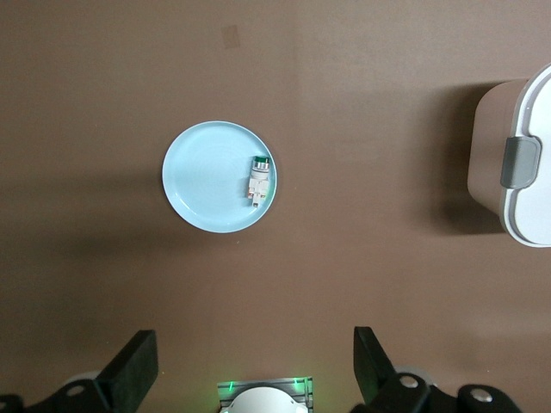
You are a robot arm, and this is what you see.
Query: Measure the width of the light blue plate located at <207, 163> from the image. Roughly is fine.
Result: The light blue plate located at <207, 163>: about 0.18 m.
